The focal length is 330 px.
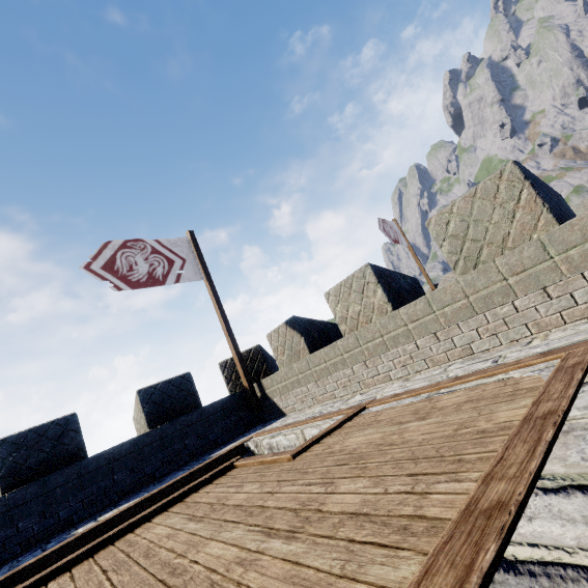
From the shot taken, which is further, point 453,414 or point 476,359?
point 476,359

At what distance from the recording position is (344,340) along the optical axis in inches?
245

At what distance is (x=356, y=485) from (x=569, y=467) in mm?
1194

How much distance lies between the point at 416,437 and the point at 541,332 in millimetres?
2499

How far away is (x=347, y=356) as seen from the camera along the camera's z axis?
20.4 feet

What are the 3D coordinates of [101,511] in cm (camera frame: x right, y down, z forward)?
(-368, 416, 651)

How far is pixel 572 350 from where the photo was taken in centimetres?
266

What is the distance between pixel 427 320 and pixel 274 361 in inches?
252

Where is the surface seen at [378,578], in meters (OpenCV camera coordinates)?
(0.31, 1.04, 1.24)

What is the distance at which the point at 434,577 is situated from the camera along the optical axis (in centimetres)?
107

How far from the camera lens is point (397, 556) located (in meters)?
1.31

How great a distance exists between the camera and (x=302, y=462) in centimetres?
331

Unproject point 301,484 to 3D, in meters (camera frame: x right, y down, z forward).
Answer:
(0.06, 1.50, 2.66)

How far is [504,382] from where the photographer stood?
2808 mm

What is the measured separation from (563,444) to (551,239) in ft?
9.73

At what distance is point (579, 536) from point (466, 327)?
12.5 ft

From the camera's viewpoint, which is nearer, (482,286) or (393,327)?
(482,286)

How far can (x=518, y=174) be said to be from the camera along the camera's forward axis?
13.0ft

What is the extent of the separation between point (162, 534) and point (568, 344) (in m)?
4.07

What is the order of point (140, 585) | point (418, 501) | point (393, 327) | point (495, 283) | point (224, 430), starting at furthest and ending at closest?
point (224, 430) → point (393, 327) → point (495, 283) → point (140, 585) → point (418, 501)

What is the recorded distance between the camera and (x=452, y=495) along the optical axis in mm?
1537

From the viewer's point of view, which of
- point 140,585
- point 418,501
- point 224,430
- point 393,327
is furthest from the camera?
point 224,430

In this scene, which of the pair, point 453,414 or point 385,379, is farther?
point 385,379
